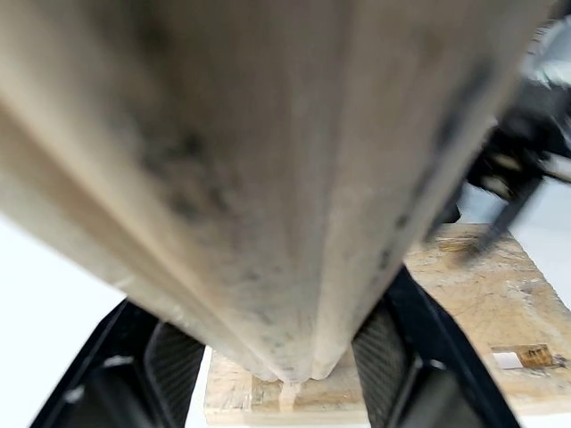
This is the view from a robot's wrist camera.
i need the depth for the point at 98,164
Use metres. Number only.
0.037

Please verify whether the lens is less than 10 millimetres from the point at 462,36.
no

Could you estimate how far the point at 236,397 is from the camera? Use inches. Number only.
4.5

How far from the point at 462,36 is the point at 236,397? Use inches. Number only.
5.2

